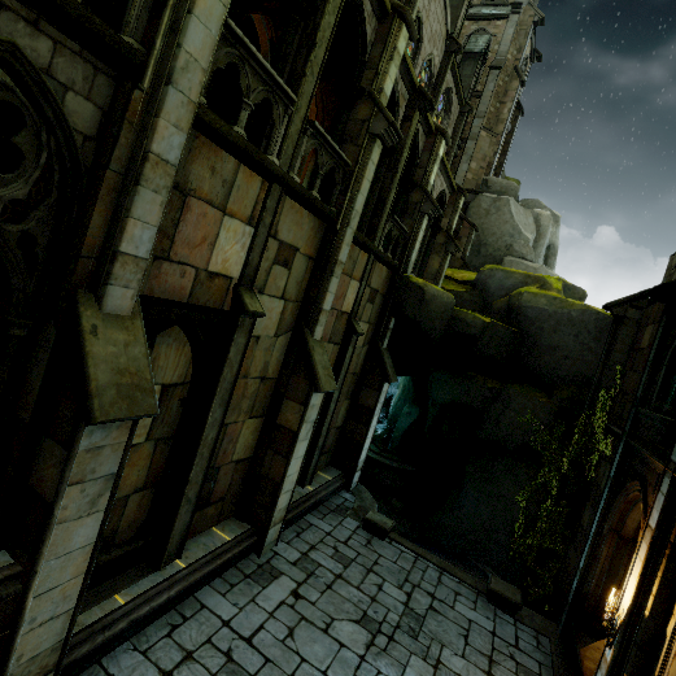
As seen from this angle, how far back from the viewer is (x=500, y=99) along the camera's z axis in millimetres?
30144

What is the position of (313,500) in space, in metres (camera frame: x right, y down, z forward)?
(-0.82, 5.16, 13.75)

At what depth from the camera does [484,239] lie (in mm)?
28116

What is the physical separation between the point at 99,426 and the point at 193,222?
11.2 feet

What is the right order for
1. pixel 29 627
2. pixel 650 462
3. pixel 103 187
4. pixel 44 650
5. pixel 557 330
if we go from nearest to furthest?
pixel 103 187 < pixel 29 627 < pixel 44 650 < pixel 650 462 < pixel 557 330

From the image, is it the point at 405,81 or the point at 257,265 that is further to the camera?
the point at 405,81

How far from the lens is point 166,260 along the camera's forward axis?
644cm

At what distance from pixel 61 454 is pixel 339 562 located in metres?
8.76

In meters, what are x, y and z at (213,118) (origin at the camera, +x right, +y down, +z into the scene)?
(-1.92, -3.38, 6.10)

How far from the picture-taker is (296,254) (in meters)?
9.68

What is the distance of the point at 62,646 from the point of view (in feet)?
19.1

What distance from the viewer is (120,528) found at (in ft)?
24.7

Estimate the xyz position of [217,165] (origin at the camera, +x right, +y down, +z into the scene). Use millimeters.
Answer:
(-2021, -2896, 6687)

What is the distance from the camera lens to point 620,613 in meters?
8.32

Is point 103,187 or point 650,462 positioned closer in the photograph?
point 103,187

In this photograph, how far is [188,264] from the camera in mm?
6865

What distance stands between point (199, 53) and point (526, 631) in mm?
14635

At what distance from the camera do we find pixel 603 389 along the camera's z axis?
49.5 ft

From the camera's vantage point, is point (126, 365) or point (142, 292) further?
point (142, 292)

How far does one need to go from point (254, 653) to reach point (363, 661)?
226 centimetres

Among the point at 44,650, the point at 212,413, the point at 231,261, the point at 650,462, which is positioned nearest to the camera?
the point at 44,650

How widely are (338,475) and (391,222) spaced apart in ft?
31.0

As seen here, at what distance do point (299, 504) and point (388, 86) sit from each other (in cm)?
1207
